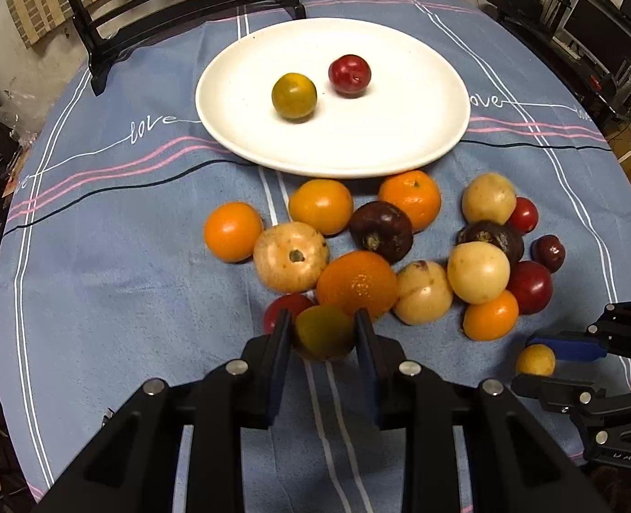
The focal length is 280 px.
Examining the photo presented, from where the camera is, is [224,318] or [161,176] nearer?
[224,318]

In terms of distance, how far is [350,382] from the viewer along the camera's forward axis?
0.515ft

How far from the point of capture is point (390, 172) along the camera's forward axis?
0.170 metres

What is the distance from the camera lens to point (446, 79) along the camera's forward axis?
219 millimetres

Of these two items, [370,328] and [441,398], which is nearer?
[441,398]

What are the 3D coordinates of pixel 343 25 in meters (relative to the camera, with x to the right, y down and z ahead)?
(0.032, -0.281, 0.252)

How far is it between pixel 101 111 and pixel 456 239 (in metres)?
0.435

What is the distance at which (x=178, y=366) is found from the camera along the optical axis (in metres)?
0.159

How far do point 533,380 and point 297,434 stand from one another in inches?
5.54

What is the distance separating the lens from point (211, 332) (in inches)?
6.58

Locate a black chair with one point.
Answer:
[177, 6]

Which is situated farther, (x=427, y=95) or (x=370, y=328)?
(x=427, y=95)

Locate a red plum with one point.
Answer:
(350, 74)

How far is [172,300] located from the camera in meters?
0.174

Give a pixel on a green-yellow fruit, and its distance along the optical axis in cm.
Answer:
[293,95], 19.2 cm

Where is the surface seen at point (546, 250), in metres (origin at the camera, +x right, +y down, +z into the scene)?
(0.184, -0.002, 0.166)

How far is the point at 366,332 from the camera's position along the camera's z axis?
0.333 feet

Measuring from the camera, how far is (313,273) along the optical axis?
0.162 meters

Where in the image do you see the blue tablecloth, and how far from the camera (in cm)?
[118,251], 18.6 cm

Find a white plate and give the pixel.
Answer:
(403,138)

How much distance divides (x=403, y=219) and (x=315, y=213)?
0.054 metres

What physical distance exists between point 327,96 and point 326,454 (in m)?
0.287

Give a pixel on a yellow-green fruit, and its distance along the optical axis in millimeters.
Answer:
[324,332], 110 millimeters
